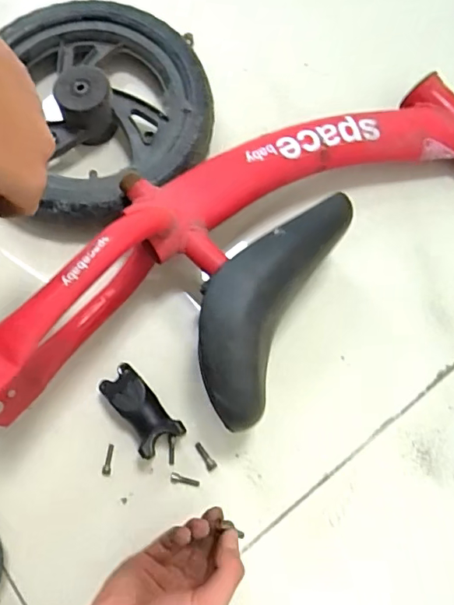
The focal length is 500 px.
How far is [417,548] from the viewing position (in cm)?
46.2

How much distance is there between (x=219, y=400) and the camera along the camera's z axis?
1.248 ft

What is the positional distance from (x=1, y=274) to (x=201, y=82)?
0.293m

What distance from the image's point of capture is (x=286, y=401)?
480mm

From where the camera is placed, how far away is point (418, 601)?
0.454 m

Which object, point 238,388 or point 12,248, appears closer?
point 238,388

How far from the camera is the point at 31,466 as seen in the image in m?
0.452

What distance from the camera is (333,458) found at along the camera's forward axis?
471 mm

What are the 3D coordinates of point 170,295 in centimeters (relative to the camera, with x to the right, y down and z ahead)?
(-5.8, -0.8, 49.9)

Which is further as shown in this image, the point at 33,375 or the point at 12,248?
the point at 12,248

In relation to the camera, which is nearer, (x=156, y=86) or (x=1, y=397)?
(x=1, y=397)

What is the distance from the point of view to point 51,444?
0.457 m

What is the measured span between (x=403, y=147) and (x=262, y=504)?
14.74 inches

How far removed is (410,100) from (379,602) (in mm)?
487

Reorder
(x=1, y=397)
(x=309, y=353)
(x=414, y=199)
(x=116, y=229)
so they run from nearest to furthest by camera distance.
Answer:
(x=116, y=229), (x=1, y=397), (x=309, y=353), (x=414, y=199)

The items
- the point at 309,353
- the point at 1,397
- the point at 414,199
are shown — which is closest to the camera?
the point at 1,397

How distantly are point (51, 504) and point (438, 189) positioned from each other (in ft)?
1.660

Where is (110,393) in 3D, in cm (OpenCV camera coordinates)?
(-10.4, 8.1, 43.8)

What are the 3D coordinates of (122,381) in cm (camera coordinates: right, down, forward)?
(-9.5, 7.1, 44.3)

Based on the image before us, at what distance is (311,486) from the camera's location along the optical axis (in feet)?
1.521

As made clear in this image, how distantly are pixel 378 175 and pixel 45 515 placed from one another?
0.473m

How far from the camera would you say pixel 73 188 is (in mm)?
478

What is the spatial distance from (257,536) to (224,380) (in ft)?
0.544
